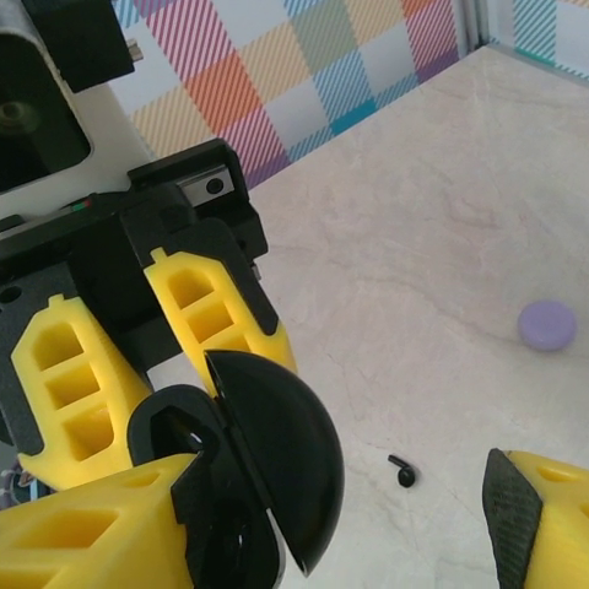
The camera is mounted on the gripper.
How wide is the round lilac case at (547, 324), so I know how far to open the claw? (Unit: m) 0.051 m
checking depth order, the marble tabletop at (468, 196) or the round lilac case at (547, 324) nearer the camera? the round lilac case
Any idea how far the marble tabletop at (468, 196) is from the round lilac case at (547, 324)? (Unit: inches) 8.2 in
